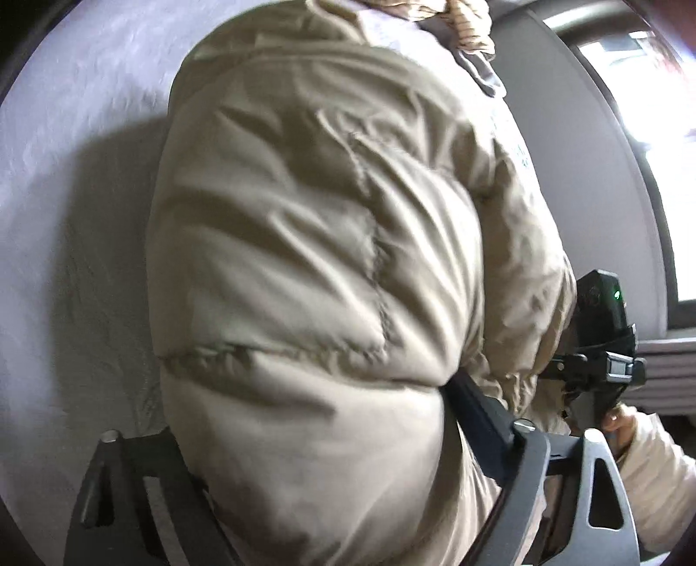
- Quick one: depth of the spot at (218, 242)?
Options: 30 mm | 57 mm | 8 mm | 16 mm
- 57 mm
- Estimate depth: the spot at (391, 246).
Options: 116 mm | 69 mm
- 69 mm
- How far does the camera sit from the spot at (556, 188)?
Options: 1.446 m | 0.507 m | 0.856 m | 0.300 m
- 0.507 m
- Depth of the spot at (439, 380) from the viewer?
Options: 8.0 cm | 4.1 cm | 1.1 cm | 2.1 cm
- 8.0 cm
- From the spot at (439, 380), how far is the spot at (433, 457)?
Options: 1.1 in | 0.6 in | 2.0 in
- 1.1 in
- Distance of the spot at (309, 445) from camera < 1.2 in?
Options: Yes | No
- No
